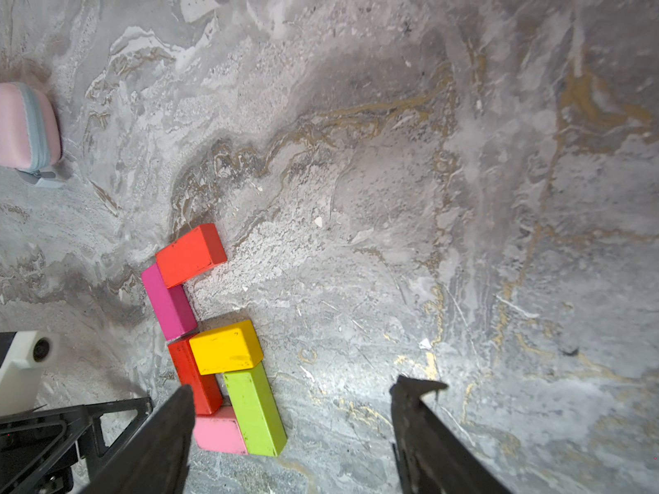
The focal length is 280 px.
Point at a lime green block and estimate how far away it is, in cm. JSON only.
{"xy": [260, 422], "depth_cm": 20.3}
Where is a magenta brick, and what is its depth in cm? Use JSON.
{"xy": [169, 299], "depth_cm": 23.2}
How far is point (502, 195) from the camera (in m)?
0.124
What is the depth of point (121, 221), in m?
0.270
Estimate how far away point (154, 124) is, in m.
0.225
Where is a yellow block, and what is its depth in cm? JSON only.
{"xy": [227, 348], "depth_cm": 20.8}
